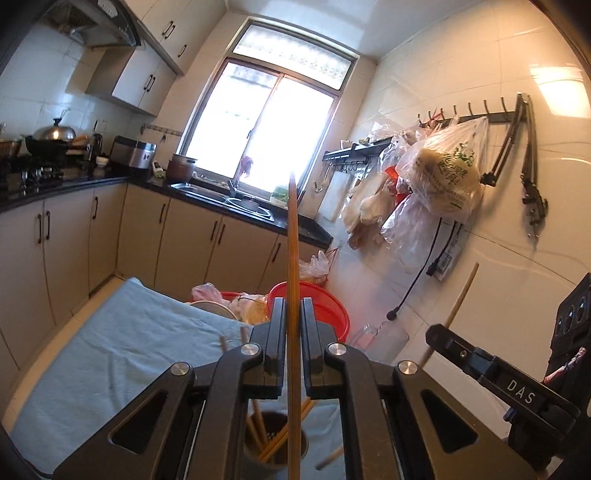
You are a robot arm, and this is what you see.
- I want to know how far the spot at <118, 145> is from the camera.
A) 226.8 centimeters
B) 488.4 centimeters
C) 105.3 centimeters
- C) 105.3 centimeters
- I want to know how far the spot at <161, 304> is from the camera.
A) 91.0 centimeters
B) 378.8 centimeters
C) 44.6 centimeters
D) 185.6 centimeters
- C) 44.6 centimeters
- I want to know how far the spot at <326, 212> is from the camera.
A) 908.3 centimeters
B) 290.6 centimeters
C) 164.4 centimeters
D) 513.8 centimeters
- C) 164.4 centimeters
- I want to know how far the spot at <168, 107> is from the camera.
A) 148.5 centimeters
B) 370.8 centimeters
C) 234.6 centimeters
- A) 148.5 centimeters
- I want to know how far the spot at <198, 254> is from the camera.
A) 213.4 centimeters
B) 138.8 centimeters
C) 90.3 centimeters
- B) 138.8 centimeters
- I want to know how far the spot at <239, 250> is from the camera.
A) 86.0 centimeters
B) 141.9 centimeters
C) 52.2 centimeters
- B) 141.9 centimeters
